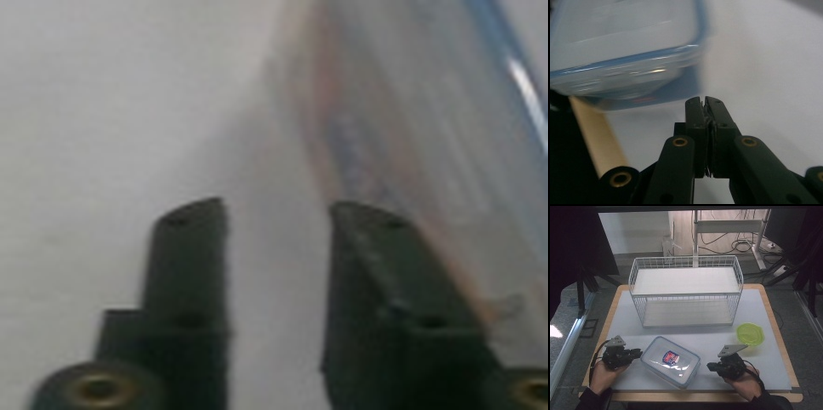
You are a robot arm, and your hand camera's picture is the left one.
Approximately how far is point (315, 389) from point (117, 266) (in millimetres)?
42

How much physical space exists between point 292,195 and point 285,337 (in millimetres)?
32

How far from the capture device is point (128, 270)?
14.8 centimetres

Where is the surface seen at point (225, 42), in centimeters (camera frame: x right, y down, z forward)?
(-1.1, -3.6, 18.7)

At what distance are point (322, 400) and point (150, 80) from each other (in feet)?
0.256

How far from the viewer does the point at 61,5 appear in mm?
181

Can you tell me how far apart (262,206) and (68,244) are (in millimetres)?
39

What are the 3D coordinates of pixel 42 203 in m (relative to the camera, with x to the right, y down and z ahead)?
(-0.044, 0.000, 0.152)

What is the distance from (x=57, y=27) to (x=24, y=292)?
6.5 cm

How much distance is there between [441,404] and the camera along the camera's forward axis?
0.081m

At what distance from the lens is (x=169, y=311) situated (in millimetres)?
86

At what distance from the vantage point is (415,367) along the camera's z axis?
3.17 inches

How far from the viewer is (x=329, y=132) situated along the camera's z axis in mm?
157

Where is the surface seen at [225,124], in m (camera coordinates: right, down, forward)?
(-0.010, -0.017, 0.173)

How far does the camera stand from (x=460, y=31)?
109mm

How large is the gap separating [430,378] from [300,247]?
0.081 metres

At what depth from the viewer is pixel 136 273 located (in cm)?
14.8

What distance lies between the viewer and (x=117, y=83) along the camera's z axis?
0.567ft
